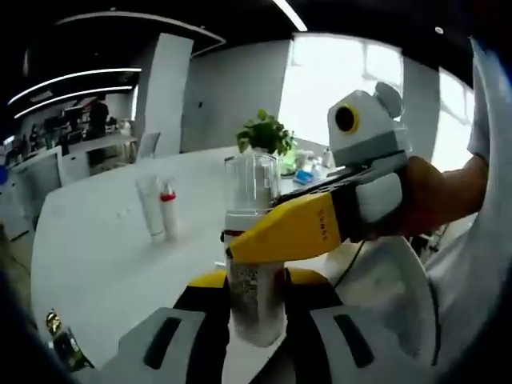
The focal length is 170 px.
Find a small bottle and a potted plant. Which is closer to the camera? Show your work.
Small bottle: pixel (168, 196), depth ~ 35.9 cm
Potted plant: pixel (266, 135), depth ~ 104.2 cm
Comparison: 35.9 < 104.2
Answer: small bottle
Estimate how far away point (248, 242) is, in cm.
6.5
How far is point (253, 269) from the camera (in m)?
0.083
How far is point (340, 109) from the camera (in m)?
0.124
